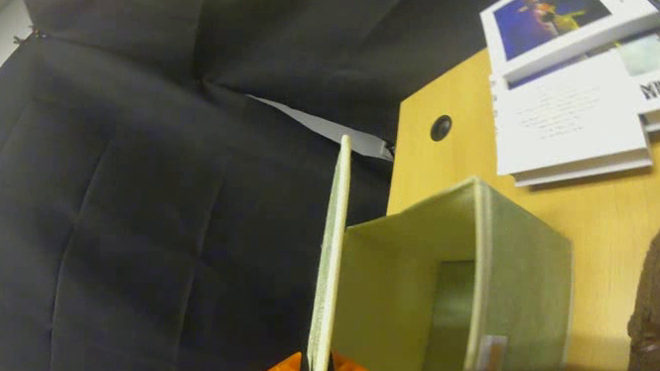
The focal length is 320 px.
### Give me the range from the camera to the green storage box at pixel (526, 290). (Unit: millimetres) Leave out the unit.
205

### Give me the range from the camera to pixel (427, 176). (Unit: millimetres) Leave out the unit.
591

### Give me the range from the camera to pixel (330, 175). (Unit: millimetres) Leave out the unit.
1023

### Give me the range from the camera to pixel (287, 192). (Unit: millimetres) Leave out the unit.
948

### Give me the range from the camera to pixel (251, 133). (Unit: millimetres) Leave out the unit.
952

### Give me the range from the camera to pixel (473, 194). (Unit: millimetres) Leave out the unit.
240

